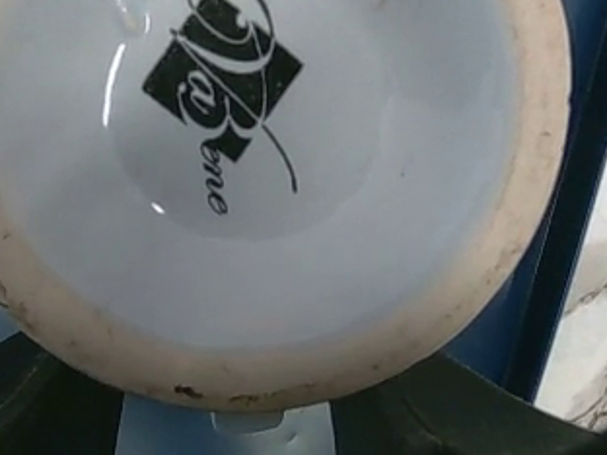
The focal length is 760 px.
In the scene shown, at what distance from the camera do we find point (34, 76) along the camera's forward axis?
76mm

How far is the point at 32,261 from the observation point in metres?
0.08

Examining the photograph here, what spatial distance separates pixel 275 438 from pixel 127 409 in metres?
0.04

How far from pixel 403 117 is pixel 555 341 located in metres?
0.14

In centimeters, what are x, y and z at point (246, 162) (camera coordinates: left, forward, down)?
(0.6, 7.9, -0.7)

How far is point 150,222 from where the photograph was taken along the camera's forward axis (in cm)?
8.0

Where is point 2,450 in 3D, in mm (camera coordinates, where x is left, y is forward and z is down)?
(30, 76, 23)

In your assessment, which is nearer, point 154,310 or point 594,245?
point 154,310

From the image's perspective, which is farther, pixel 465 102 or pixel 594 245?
pixel 594 245

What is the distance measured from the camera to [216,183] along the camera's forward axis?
0.261 ft

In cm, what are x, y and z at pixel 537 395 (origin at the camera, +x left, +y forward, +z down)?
(-5.9, 20.0, 4.3)

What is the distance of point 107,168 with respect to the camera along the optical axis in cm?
7.9

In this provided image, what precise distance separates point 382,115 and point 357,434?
0.05 metres

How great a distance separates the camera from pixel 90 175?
7.9cm

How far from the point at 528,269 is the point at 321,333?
0.382ft

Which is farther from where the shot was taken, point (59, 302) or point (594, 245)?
point (594, 245)

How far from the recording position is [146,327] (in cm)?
8.0

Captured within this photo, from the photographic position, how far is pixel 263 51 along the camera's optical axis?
3.02 inches

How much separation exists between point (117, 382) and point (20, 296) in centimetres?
1.4

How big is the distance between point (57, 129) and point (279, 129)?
0.076 ft

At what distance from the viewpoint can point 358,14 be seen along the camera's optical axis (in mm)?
76
